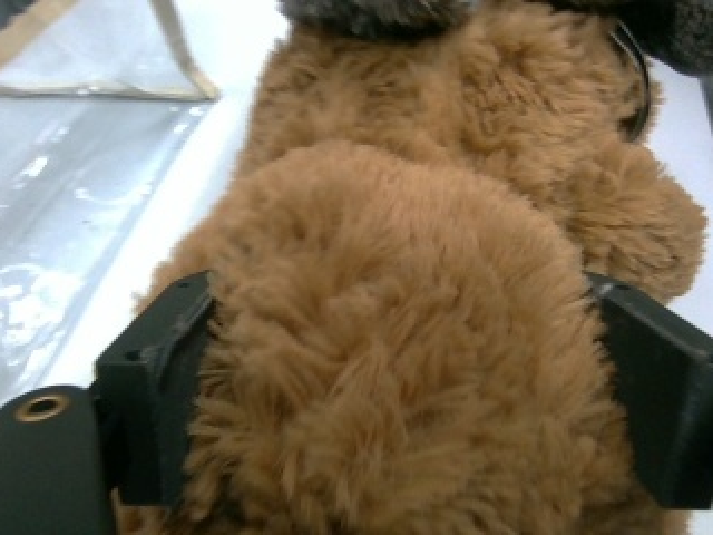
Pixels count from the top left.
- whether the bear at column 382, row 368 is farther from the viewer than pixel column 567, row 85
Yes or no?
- no
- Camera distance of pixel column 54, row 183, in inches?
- I'd say 11.5 in.
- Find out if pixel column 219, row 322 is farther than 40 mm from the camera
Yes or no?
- yes
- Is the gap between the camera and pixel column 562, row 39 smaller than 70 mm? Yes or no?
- no
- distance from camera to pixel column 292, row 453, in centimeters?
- Looks like 7.4 cm.
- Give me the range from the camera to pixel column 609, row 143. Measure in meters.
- The depth is 0.122 m.
